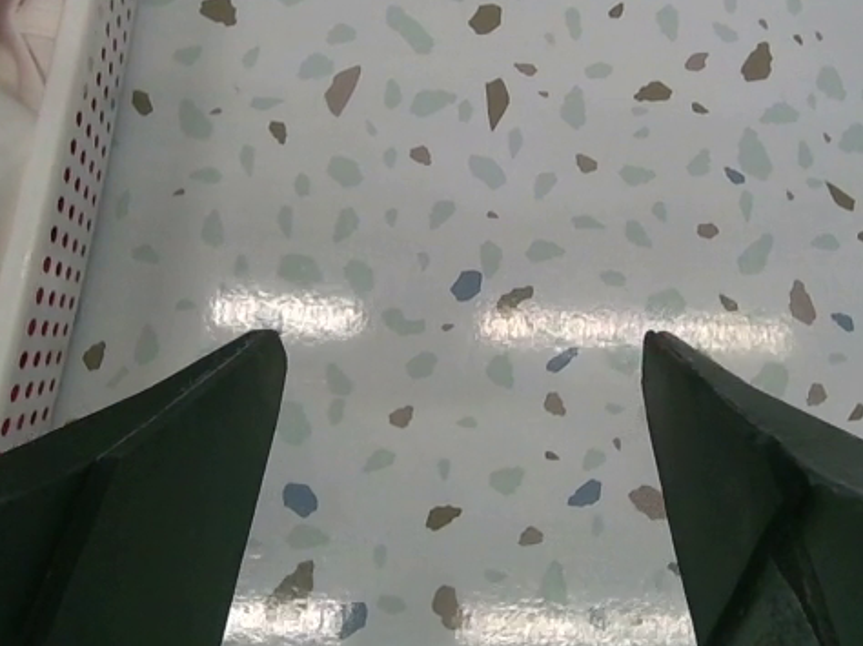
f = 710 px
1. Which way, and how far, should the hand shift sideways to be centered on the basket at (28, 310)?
left 0.14 meters
